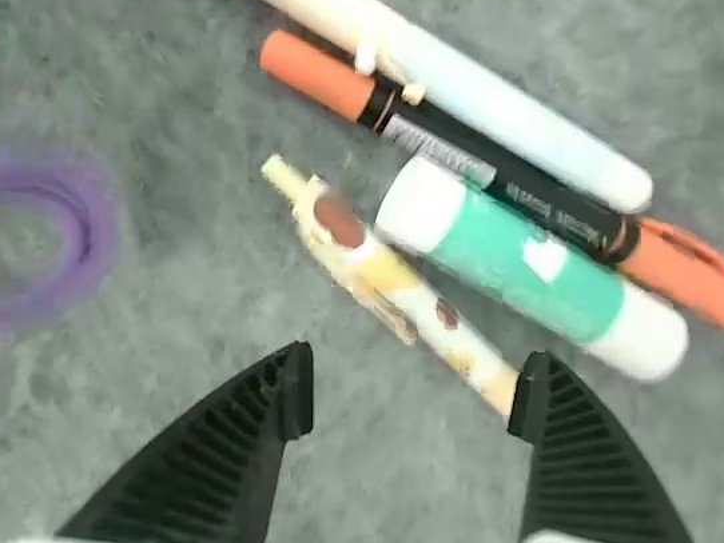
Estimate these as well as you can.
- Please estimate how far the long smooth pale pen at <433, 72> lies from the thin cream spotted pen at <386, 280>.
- Looks like 5.0 cm.
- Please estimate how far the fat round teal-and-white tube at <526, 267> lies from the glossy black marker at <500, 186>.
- Looks like 2.1 cm.
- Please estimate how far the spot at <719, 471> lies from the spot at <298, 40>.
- Looks like 17.3 cm.
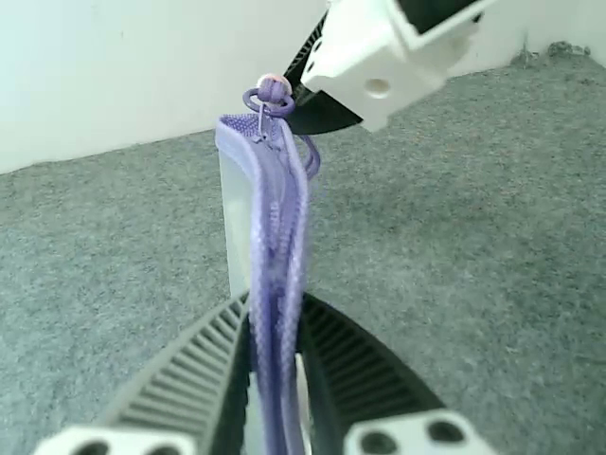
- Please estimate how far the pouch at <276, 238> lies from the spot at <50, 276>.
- Looks like 33.4 cm.
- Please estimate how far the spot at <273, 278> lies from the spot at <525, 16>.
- Looks like 70.7 cm.
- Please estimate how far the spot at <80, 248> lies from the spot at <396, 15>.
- Looks like 36.4 cm.
